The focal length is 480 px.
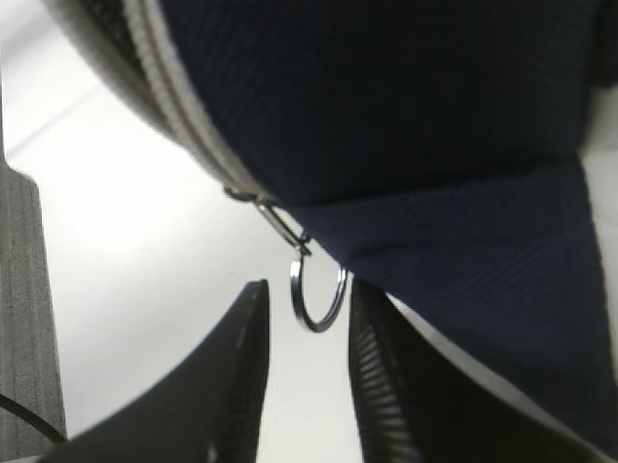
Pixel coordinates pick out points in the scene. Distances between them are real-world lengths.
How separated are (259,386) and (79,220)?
0.210 meters

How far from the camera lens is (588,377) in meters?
0.101

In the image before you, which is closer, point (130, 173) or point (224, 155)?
point (224, 155)

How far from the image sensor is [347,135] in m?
0.065

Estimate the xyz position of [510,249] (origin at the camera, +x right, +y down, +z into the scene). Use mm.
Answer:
(35, 3, 85)

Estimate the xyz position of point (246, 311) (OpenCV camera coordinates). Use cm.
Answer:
(-1.3, 1.6, 10.0)

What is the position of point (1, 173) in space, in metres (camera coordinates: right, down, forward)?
(-0.211, -0.040, 0.332)

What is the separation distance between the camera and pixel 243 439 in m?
0.084

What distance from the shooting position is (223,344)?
0.088 metres

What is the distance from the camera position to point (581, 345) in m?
0.097

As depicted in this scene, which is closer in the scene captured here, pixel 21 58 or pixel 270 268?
pixel 270 268

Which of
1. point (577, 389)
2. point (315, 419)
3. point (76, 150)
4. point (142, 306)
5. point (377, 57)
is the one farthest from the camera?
point (76, 150)

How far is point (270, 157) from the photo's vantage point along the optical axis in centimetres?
7.0

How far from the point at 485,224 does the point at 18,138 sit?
0.364 meters

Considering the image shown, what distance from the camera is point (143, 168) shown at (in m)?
0.272

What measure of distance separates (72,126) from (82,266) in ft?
0.401

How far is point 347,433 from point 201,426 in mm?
108

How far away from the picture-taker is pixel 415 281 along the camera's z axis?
0.100 metres

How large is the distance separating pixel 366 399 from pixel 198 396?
3.8cm

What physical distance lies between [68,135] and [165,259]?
15.0 cm

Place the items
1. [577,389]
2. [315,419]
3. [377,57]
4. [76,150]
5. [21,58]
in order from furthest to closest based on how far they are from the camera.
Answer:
[21,58] → [76,150] → [315,419] → [577,389] → [377,57]

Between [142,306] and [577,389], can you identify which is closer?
[577,389]

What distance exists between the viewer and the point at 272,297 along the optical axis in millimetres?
197
